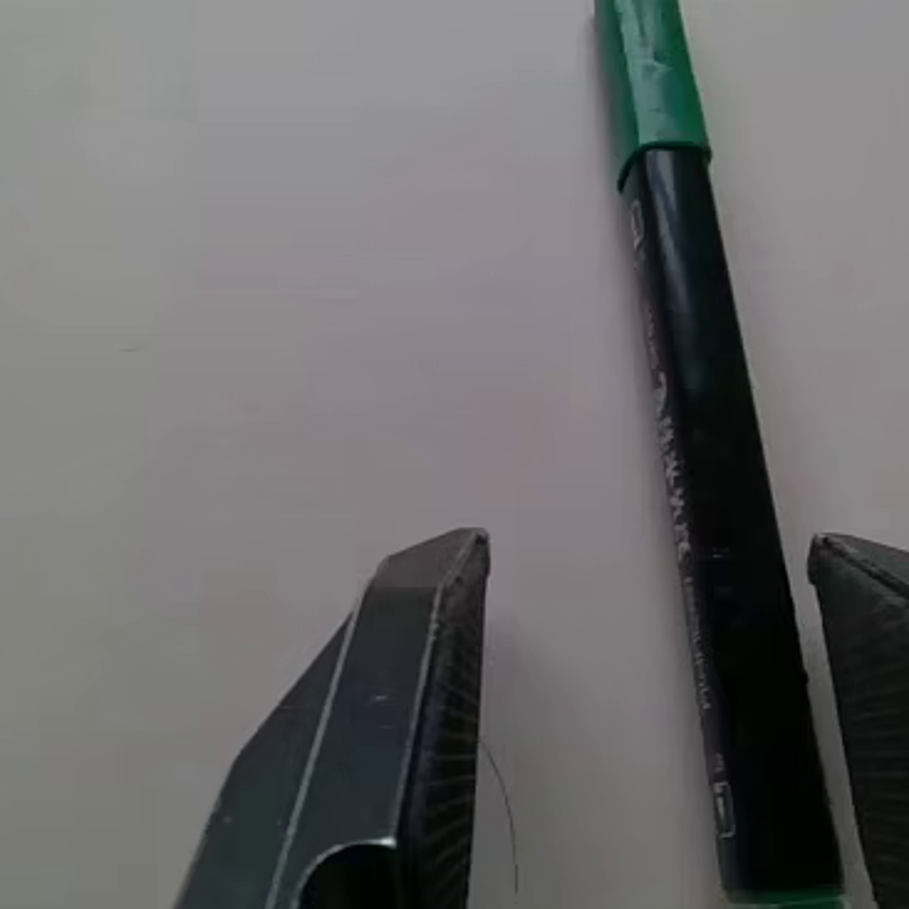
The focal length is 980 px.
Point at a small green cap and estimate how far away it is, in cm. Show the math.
Position in the image: (655, 110)
Edges: (603, 67), (686, 50)
Span in the image = sqrt((686 - 603)^2 + (67 - 50)^2) = 85 px
True span: about 1.1 cm
Depth = focal length * true span / span in the image = 980 * 1.1 / 85 = 12.7 cm
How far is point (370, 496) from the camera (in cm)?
11.3
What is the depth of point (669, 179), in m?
0.119
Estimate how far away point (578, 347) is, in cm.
11.9
